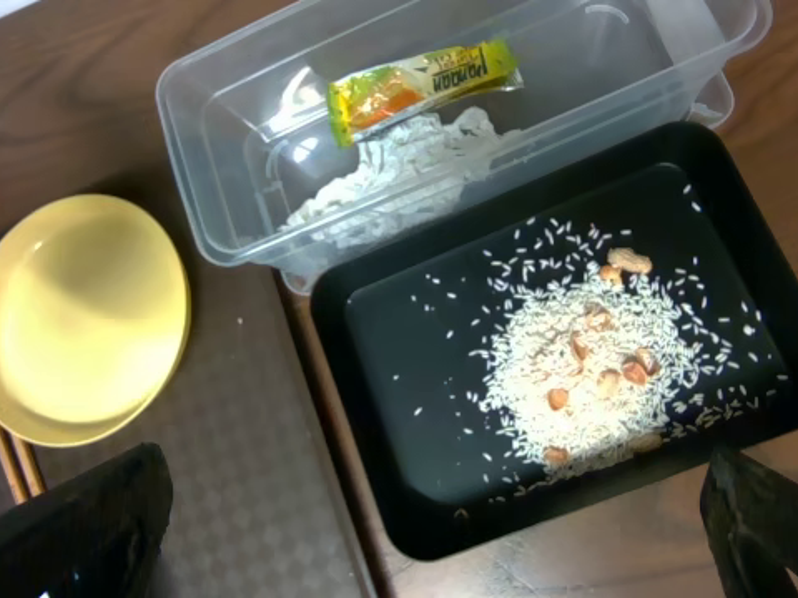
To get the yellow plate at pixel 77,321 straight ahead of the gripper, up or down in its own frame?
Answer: down
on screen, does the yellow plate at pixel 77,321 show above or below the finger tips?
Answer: above
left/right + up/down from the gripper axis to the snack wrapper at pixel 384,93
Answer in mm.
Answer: left 32 millimetres and up 45 millimetres
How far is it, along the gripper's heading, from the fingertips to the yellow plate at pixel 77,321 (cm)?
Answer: 29.2 centimetres
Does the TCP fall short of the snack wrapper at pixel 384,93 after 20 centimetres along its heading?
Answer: yes
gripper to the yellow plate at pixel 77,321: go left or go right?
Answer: left
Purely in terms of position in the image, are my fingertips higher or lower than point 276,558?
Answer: higher
